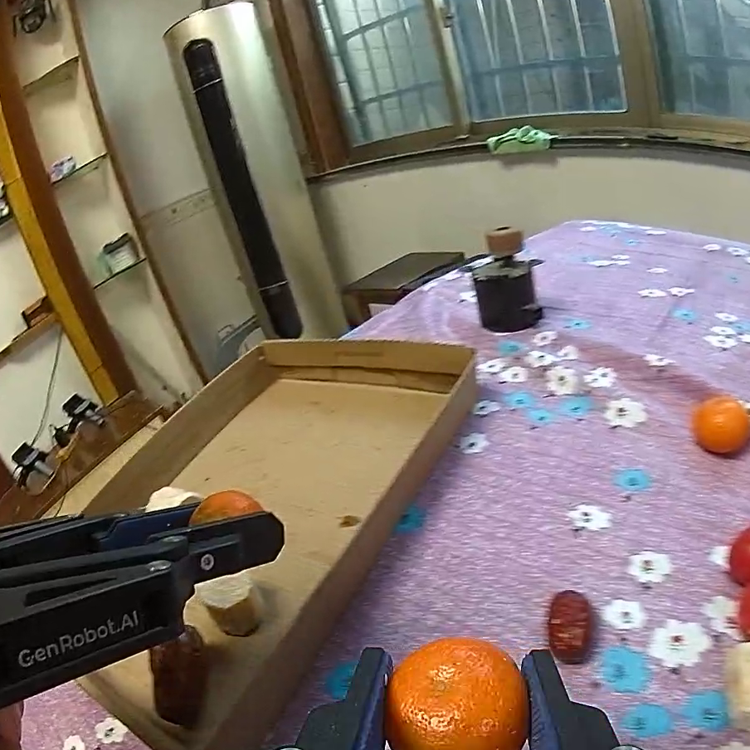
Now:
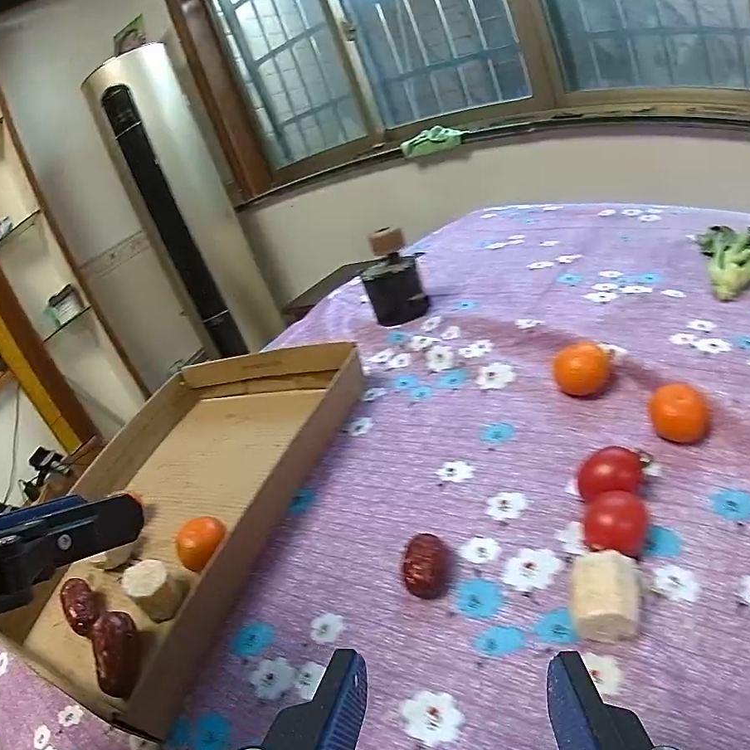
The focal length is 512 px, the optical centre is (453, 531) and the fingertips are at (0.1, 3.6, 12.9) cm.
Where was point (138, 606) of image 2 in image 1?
[210, 618]
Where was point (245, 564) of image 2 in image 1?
[348, 591]
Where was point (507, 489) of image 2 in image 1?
[649, 548]
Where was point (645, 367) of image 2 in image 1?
out of view
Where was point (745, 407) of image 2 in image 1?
out of view
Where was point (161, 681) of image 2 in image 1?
[244, 721]
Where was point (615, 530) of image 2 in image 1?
out of view
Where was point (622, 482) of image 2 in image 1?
out of view
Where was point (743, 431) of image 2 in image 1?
out of view
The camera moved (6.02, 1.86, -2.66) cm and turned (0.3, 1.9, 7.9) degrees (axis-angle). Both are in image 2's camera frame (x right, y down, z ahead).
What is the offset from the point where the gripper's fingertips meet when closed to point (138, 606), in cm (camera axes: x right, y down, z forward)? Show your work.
Same point in image 1: (210, 618)
Lens distortion: too large to triangulate
Depth ≈ 25.7 cm
Right of the camera ≈ -18.4 cm
Down from the camera ≈ 4.4 cm
From the fingertips = (right, down, depth) - fingertips = (-18.4, 4.4, 25.7) - (0.1, 3.6, 12.9) = (-18.5, 0.8, 12.8) cm
Between the fingers? no
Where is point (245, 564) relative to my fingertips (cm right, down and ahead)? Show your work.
Same point in image 1: (348, 591)
Lens distortion: too large to triangulate
Depth ≈ 26.9 cm
Right of the camera ≈ -11.6 cm
Down from the camera ≈ 1.8 cm
From the fingertips = (right, down, depth) - fingertips = (-11.6, 1.8, 26.9) - (0.1, 3.6, 12.9) = (-11.7, -1.8, 14.0) cm
Between the fingers? no
